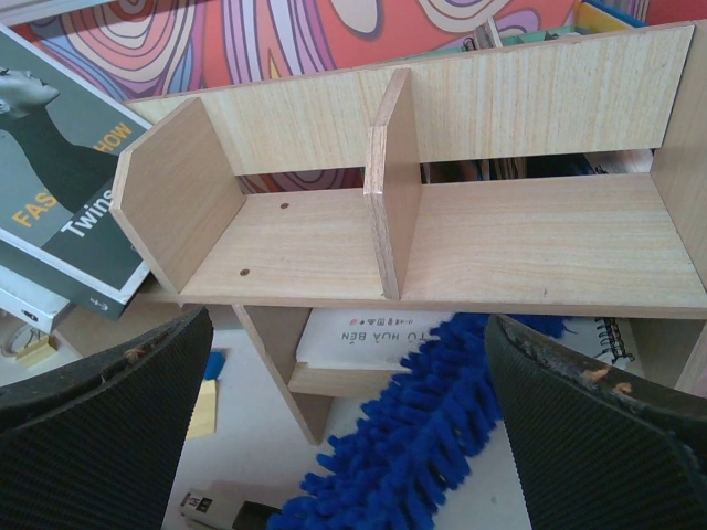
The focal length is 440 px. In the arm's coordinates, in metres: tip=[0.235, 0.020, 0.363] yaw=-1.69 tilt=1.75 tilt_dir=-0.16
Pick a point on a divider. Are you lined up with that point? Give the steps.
Divider: at (393, 184)
Where the gripper would land if lowered vertically: (396, 474)
Error right in the image ≈ 0.021 m
Error up in the image ≈ 0.141 m
Image right, in the arm's axes = (cos(yaw), sin(yaw)) = (cos(-1.69), sin(-1.69)) = (-0.119, -0.993)
Image up, in the arm's axes = (-sin(yaw), cos(yaw)) = (0.993, -0.119)
Move = error right × image right + error up × image up = 0.021 × (-0.119, -0.993) + 0.141 × (0.993, -0.119) = (0.138, -0.038) m
New position = tip + move = (0.235, 0.020) + (0.138, -0.038) = (0.373, -0.018) m
Length of the move = √(0.138² + (-0.038)²) = 0.143 m
Lined up (within 0.02 m)? 0.143 ≥ 0.02, so no
